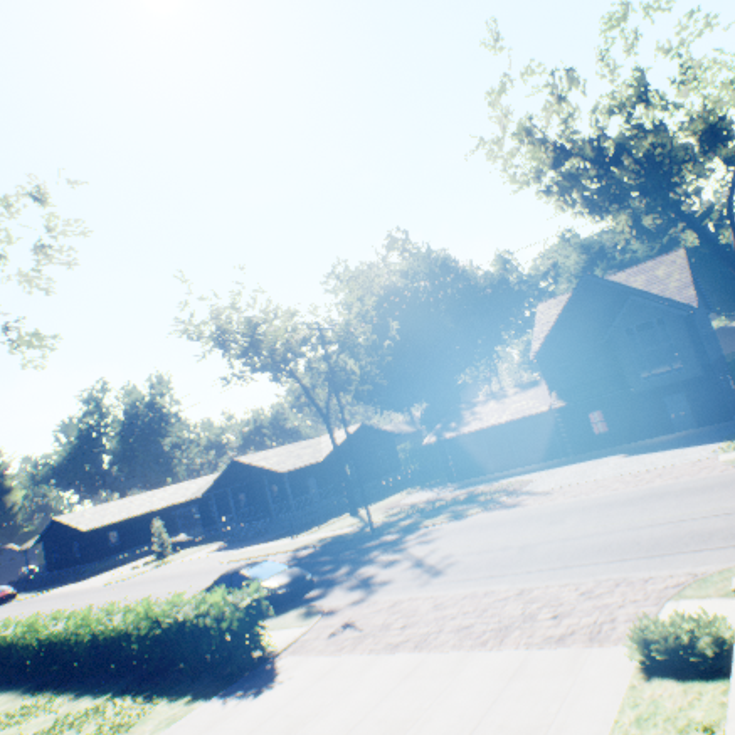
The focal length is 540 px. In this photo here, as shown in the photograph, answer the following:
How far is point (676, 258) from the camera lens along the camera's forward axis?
111ft

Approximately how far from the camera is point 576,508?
20.7 m

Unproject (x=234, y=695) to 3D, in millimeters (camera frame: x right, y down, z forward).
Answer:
(-3005, 7672, 13774)

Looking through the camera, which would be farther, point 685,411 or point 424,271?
point 424,271

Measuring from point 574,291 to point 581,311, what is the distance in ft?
4.71

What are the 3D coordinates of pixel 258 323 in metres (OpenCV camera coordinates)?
(-7.21, -3.13, 37.82)

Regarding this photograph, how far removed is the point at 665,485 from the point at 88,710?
64.6ft

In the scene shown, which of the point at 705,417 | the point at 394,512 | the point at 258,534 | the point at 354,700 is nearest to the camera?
the point at 354,700

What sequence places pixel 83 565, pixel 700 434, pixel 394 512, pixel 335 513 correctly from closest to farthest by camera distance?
1. pixel 700 434
2. pixel 394 512
3. pixel 335 513
4. pixel 83 565

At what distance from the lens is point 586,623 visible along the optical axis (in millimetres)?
10867

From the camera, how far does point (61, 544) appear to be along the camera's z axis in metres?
65.4

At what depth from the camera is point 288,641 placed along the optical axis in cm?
1618

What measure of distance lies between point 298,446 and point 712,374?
118 feet

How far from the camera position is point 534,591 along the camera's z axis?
44.6ft

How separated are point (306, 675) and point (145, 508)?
5857 cm

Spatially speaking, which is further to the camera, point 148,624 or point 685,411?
point 685,411

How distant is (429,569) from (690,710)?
1211 cm

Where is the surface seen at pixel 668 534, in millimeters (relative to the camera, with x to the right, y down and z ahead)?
(8384, 4591, 14363)

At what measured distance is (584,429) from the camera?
34.8 meters

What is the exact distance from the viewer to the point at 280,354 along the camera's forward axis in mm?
39485

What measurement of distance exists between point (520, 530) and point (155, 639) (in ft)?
41.0

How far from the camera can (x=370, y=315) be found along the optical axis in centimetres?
4582

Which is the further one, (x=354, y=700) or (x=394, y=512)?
(x=394, y=512)
